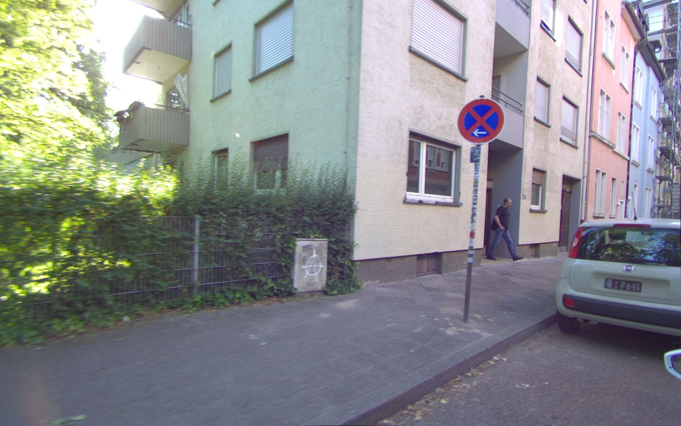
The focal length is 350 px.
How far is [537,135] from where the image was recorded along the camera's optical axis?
11342mm

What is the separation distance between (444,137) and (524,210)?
4980 millimetres

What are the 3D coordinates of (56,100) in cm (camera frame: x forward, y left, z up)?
(682, 559, 215)

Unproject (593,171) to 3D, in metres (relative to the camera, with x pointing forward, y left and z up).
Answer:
(16.10, -11.54, 1.95)

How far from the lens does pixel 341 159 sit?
5984 millimetres

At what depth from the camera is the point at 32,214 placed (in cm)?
324

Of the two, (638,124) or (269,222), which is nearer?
(269,222)

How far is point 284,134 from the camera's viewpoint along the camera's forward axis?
7.52 meters

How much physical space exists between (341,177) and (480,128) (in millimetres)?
2369

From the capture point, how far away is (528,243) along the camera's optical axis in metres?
11.7

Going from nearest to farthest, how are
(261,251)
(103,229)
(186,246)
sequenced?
(103,229), (186,246), (261,251)

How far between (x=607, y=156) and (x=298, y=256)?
18.5 metres

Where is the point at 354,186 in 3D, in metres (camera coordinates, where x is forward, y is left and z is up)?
(5.81, -0.19, 0.47)

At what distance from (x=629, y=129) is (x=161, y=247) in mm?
27260

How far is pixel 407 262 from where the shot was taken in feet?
23.1

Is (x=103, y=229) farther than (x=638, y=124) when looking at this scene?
No

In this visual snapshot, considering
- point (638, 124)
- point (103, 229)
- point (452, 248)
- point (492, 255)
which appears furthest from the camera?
point (638, 124)

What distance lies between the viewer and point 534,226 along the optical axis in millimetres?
11549

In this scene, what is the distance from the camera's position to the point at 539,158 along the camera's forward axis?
1158 centimetres

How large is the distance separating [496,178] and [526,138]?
1.44m

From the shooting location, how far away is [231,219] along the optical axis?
4.65 meters

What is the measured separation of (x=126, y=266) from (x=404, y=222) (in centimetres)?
465

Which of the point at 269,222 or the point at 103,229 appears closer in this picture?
the point at 103,229
